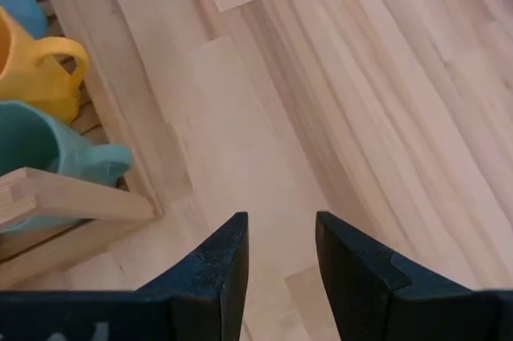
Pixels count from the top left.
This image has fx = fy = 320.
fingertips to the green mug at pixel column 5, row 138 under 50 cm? Yes
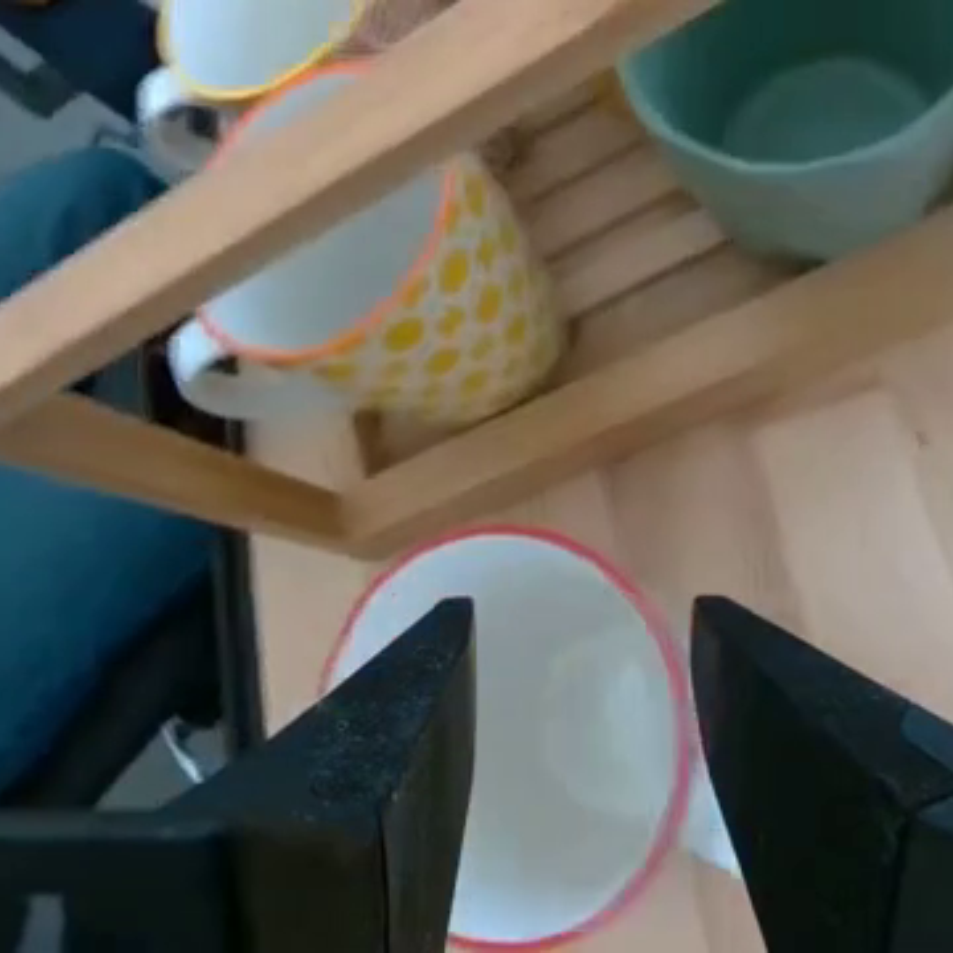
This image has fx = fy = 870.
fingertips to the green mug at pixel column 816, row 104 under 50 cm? Yes
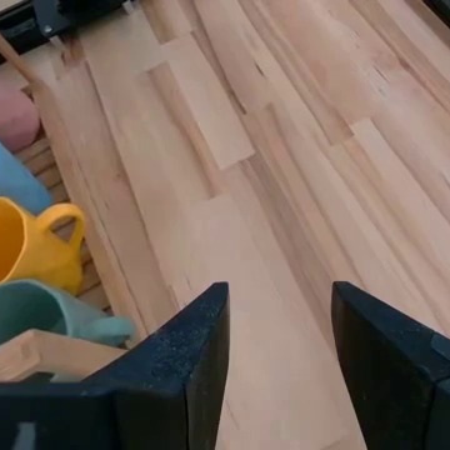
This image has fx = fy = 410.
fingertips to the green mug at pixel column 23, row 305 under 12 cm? No
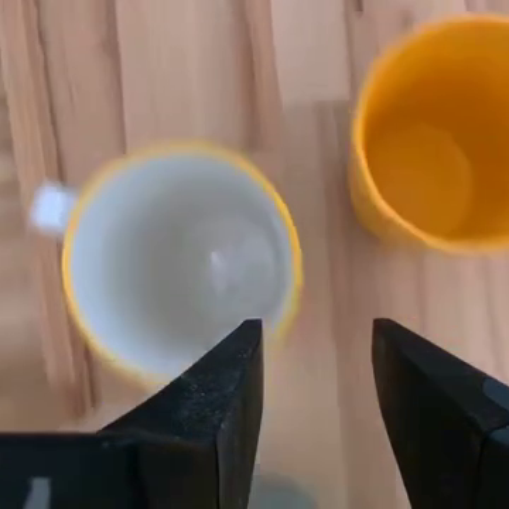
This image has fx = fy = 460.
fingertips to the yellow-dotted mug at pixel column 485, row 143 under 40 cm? Yes
